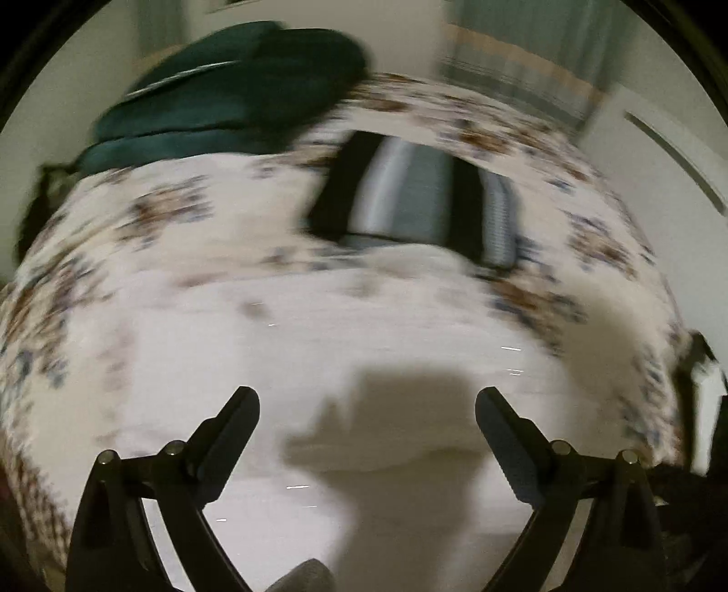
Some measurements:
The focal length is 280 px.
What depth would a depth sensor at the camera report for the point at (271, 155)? Approximately 447 millimetres
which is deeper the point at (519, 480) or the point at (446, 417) The point at (446, 417)
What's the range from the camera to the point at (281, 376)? Approximately 248 millimetres
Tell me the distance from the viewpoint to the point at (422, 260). Approximately 338 millimetres
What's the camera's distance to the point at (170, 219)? Approximately 347 millimetres
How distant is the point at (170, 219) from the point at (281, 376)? Approximately 334 millimetres
